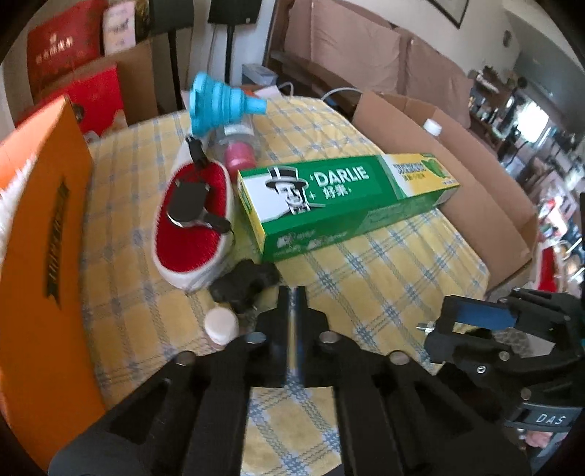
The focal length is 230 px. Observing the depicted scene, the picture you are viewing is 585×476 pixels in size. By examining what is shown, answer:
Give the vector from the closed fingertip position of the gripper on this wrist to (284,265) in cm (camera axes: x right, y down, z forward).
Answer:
(-0.4, -1.4, 2.8)

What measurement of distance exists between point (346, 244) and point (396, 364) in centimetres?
12.4

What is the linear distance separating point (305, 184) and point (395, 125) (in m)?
0.216

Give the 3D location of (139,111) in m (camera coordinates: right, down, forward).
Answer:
(-0.446, -0.364, 0.476)

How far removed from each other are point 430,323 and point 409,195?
10.3 centimetres

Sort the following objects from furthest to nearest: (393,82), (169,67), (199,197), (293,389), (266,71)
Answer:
1. (393,82)
2. (266,71)
3. (169,67)
4. (199,197)
5. (293,389)

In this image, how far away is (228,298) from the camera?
120 mm

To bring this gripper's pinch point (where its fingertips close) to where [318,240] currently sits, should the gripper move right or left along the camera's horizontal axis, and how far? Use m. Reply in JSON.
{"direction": "right", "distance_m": 0.020}

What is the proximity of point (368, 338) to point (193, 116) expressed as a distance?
21.6cm

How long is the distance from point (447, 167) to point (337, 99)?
14.79 inches

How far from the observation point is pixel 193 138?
18.0 cm

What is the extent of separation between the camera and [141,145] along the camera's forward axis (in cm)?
20.8

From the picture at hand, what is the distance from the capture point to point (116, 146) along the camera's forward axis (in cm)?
20.1

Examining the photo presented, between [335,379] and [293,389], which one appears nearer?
[335,379]

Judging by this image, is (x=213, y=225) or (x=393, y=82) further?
(x=393, y=82)

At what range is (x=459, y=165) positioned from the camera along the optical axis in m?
0.198

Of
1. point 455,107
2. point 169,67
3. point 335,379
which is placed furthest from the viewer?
point 455,107

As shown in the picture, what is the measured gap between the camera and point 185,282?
0.391 feet

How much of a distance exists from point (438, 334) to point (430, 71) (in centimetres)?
160.9

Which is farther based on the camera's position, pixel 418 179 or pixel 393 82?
pixel 393 82

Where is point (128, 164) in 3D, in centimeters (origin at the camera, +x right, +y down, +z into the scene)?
(-17.6, -7.7, 18.9)

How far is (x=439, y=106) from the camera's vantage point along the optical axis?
43.74 inches

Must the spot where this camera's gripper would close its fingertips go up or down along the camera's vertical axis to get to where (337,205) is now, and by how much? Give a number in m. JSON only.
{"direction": "up", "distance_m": 0.054}

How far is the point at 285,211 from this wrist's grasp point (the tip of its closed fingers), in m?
0.049

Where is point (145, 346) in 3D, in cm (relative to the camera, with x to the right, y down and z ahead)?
(-9.2, 7.0, 10.8)

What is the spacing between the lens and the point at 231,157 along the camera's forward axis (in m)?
0.180

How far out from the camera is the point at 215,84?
0.163 metres
